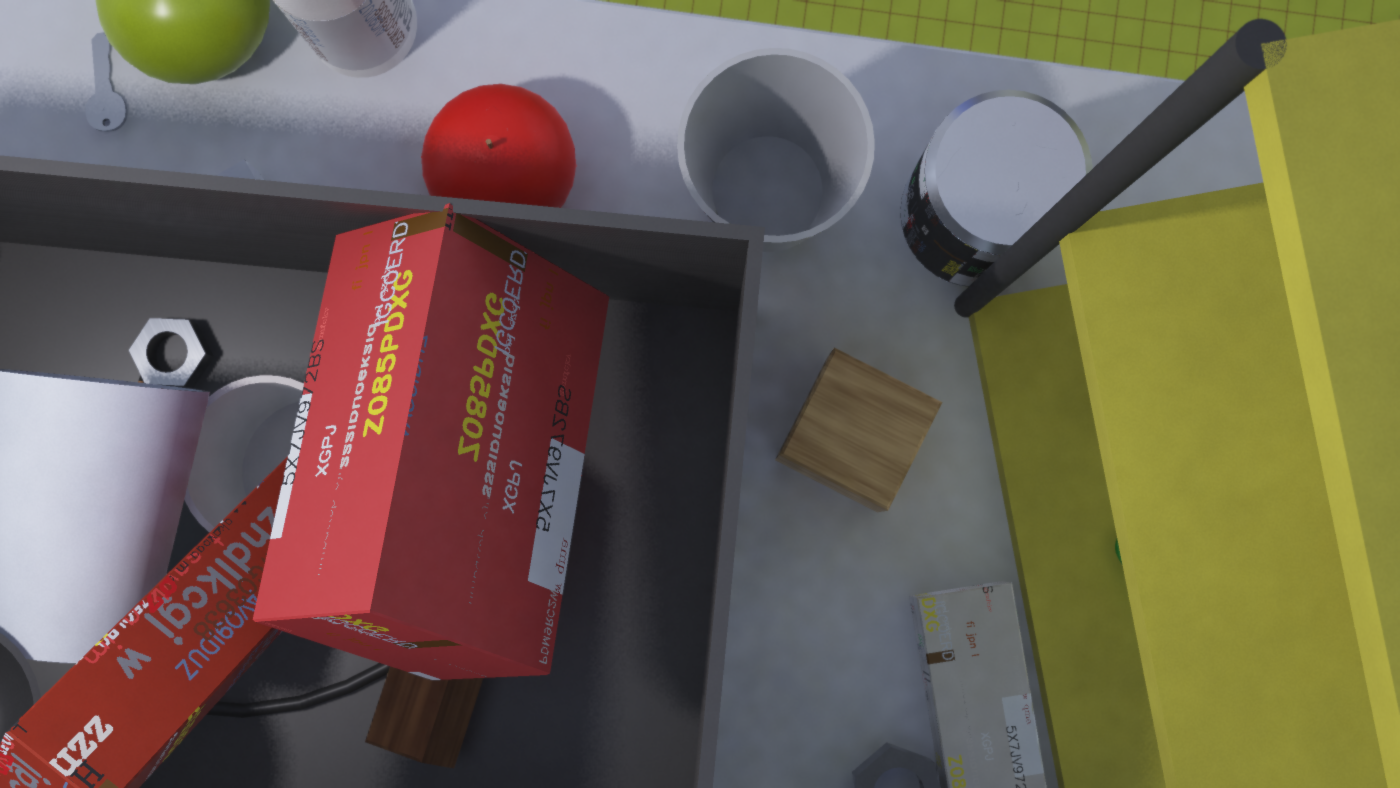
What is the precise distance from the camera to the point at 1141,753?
0.875m

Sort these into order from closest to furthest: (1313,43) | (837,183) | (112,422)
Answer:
(1313,43), (112,422), (837,183)

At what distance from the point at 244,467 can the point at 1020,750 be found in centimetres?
39.7

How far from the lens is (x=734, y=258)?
29.08 inches

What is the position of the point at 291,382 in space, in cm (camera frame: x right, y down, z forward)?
(-17.8, -0.5, 79.9)

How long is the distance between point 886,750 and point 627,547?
0.158m

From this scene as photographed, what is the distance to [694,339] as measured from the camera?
90.6cm

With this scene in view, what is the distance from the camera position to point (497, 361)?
2.296 ft

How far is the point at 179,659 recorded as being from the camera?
2.208 feet

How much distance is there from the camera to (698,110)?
0.820m

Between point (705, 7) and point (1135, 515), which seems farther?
point (705, 7)

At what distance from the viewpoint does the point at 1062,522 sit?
88.4 centimetres

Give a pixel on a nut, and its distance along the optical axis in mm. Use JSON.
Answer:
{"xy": [151, 343], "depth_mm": 894}

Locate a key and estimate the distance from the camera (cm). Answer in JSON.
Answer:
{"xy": [105, 93], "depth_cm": 91.6}

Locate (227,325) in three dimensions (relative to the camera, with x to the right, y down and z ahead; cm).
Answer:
(-23.4, -3.4, 90.7)

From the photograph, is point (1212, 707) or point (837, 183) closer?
point (1212, 707)

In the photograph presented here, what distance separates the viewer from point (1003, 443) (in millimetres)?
887

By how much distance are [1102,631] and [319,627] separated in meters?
0.393

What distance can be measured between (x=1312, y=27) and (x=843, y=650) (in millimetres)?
1171
